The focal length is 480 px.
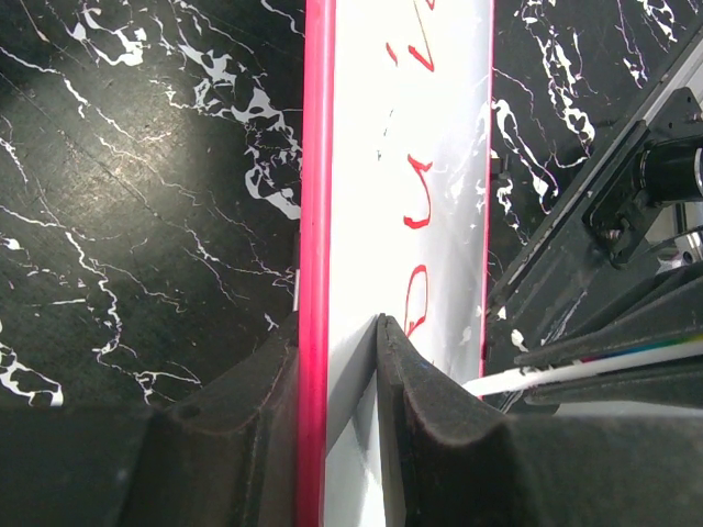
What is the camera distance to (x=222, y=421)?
0.068 m

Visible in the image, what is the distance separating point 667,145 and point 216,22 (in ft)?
1.352

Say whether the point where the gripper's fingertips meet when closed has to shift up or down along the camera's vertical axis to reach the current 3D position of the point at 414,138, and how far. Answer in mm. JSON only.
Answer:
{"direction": "up", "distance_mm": 66}

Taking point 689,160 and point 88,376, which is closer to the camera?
point 88,376

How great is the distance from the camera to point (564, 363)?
20.1 centimetres

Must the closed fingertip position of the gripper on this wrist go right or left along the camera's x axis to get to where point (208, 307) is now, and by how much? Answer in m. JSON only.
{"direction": "left", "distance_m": 0.091}

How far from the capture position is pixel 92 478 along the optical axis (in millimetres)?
31

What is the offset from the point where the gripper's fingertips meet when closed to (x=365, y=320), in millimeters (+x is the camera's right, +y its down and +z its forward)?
(8, -3, -11)

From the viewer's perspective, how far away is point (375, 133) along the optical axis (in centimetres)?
14.1

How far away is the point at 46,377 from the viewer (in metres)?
0.278

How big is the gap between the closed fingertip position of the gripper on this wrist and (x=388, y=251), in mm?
28

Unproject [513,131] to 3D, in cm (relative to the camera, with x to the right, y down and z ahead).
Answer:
(14.0, -11.4, 41.1)

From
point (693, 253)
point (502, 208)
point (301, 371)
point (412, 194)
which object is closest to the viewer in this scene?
point (301, 371)

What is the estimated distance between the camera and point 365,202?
0.444ft

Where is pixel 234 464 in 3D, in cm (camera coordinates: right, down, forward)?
(-1.3, 2.3, 5.3)

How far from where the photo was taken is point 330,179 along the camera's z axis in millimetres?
111

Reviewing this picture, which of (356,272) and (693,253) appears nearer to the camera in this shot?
(356,272)

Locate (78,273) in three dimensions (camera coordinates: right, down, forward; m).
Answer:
(-0.164, 0.006, 0.281)

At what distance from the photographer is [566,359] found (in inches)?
7.73

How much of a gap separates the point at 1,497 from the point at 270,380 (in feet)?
0.203

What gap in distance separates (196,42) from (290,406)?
0.914 feet

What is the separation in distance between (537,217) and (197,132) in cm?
29.7

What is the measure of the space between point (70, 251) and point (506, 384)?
0.835 ft

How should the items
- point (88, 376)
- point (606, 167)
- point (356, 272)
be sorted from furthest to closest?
1. point (606, 167)
2. point (88, 376)
3. point (356, 272)

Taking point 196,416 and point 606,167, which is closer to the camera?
point 196,416

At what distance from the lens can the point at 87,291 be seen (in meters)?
0.284

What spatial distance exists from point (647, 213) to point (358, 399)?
462 mm
